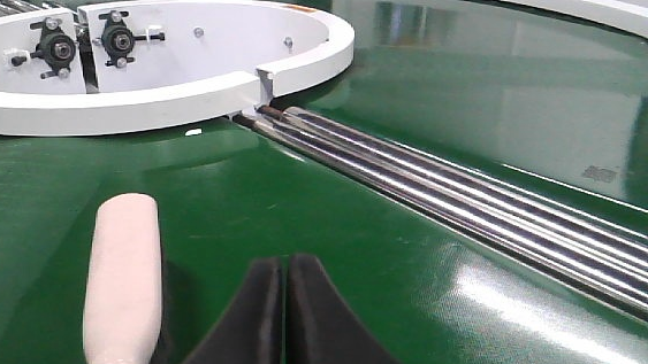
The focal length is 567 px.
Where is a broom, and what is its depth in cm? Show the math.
Position in the image: (124, 291)
Edges: (83, 319), (161, 329)
Size in pixels = √((161 − 83)² + (329 − 319)²) = 79 px
Real size ≈ 3.9 cm
Depth = focal length × real size ÷ size in pixels = 567 × 3.9 ÷ 79 = 28.0 cm
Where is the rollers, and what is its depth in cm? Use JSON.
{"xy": [430, 187], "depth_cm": 49.5}
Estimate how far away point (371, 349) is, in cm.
8.1
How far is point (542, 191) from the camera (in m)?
0.487
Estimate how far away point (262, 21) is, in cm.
107.7
